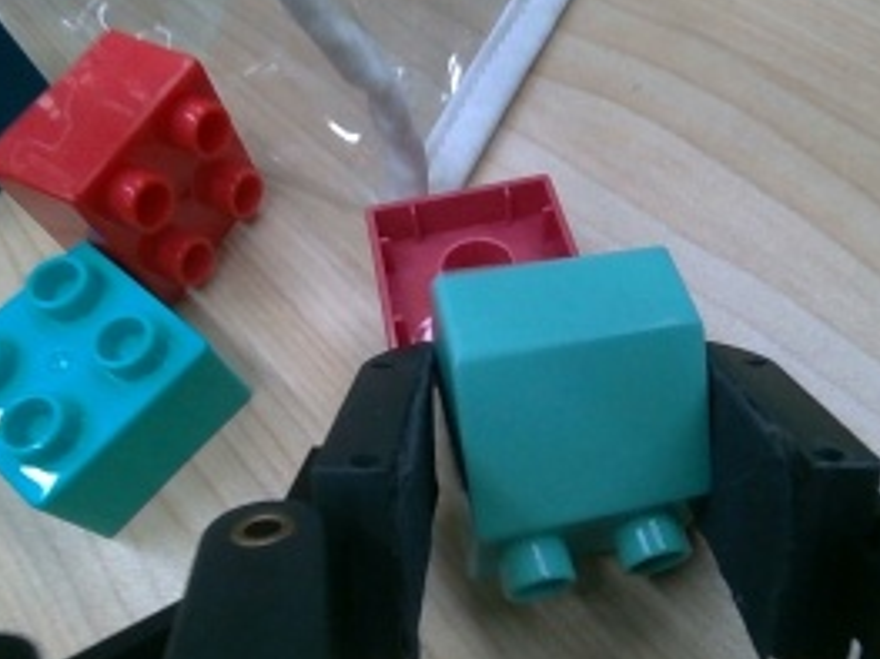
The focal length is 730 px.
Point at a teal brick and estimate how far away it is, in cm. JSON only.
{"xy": [570, 403], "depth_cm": 8.0}
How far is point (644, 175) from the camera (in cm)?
13.9
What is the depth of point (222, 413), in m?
0.118
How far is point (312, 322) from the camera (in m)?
0.128
